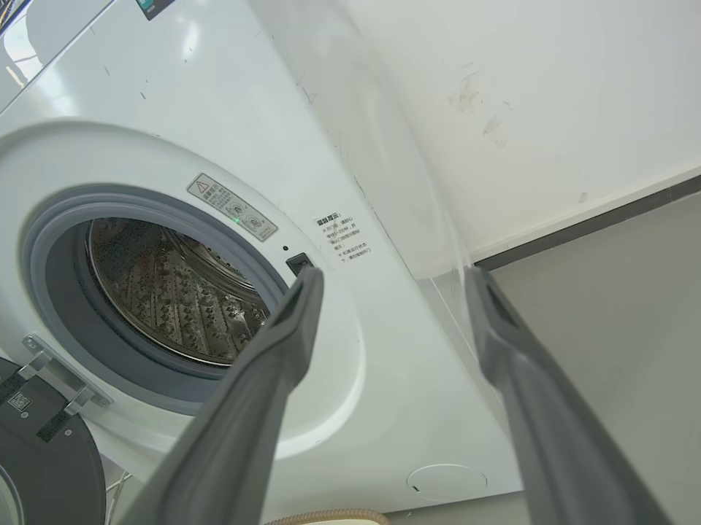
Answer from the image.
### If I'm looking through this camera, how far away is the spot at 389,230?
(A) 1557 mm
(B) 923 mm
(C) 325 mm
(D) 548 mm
C

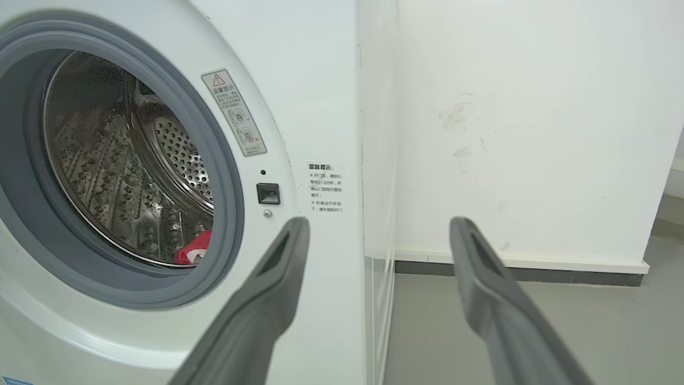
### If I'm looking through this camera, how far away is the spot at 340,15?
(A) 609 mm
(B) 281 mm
B

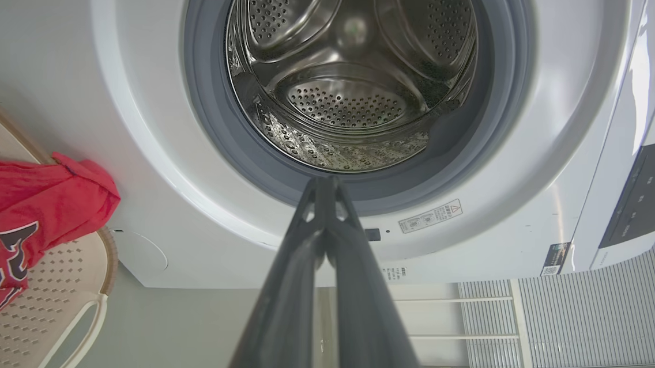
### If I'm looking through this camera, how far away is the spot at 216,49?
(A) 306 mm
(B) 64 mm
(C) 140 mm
A

